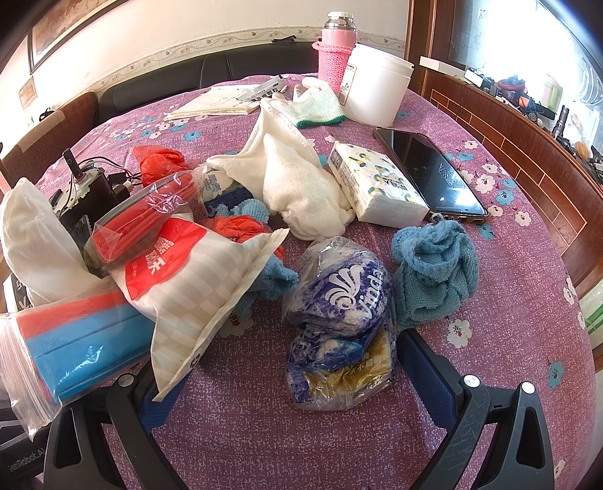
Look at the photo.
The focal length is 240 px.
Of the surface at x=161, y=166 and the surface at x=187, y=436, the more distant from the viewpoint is the surface at x=161, y=166.
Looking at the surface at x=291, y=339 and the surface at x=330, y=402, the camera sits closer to the surface at x=330, y=402.
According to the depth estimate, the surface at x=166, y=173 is 171mm from the camera.
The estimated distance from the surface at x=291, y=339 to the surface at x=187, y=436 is 75mm.
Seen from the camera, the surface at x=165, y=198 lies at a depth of 123mm.
